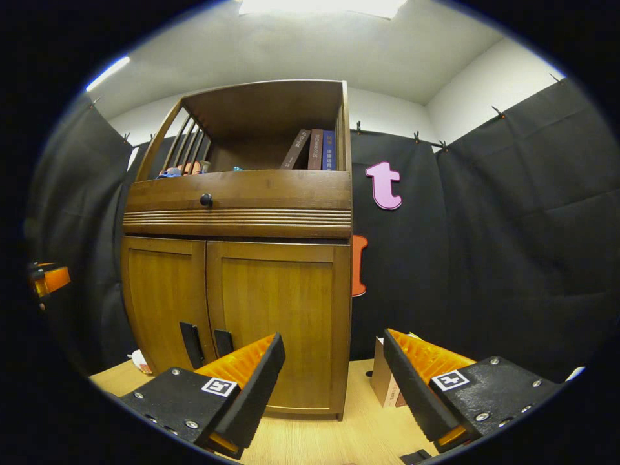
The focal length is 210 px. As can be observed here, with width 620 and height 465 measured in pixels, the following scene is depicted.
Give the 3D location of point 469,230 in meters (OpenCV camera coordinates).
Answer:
(0.864, -0.020, 0.882)

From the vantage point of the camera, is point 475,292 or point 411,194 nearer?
point 475,292

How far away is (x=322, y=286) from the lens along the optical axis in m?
0.39

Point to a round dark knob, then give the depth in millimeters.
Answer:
[206, 199], 386 millimeters

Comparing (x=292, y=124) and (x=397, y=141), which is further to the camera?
(x=397, y=141)

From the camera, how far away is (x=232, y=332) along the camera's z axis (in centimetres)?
37.1

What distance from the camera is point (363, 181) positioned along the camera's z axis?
3.476 feet

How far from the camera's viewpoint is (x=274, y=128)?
0.80 metres

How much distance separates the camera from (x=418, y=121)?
1950mm

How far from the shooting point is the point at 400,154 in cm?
112.7

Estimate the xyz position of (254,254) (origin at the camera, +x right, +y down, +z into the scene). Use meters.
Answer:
(-0.108, 0.047, 0.391)

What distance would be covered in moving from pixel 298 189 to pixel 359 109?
2.22 m

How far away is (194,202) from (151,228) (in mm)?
142

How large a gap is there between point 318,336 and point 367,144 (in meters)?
1.18

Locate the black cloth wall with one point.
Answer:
[527,227]

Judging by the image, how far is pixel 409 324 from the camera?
0.93m

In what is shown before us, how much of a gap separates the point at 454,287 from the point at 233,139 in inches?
58.00

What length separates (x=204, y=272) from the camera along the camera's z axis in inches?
15.24

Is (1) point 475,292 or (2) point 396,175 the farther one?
(2) point 396,175

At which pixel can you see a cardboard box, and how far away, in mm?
(383, 380), 472 mm
